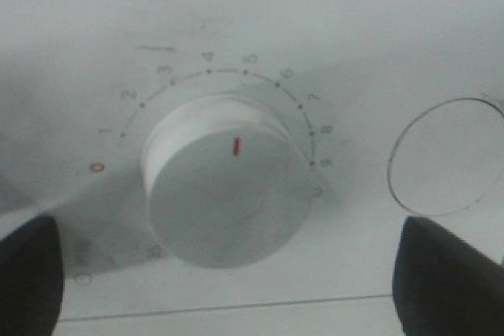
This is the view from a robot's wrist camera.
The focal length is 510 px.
Input: Give your best guess for how wide the round button at [452, 157] is. Roughly is fine. Answer in a sentence.
Output: I'd say 4 cm.
Input: Estimate depth: the white dial at [222, 193]. Roughly is fine. Tell me briefly.
Output: Around 11 cm.
